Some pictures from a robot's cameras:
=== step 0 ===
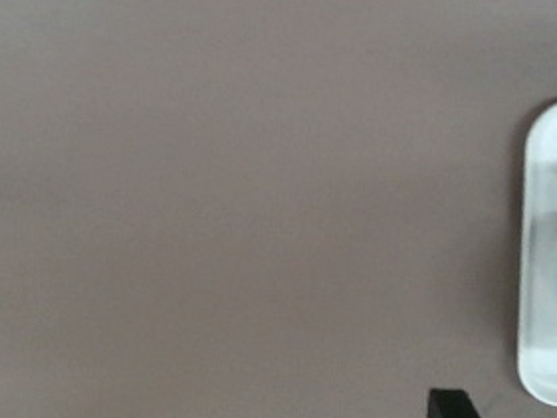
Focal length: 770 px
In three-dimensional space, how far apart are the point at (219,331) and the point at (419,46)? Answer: 24.2 centimetres
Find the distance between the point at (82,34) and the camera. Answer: 49.2 centimetres
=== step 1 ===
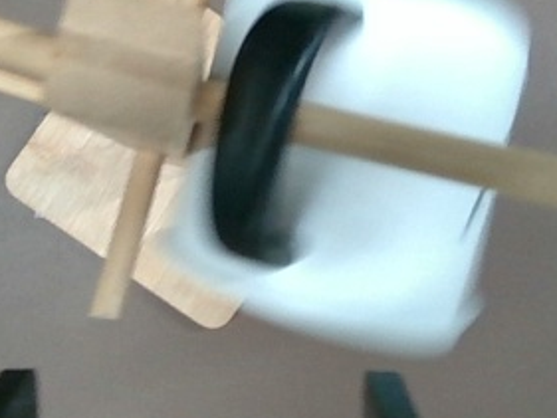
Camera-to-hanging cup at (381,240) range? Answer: 19.3 centimetres
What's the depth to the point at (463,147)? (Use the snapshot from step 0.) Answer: 51.5 centimetres
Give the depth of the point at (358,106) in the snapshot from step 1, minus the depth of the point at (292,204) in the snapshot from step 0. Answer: -34.7 centimetres
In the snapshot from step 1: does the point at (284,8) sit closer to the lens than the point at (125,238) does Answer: yes
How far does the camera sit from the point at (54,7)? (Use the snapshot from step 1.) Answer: 46.2 centimetres
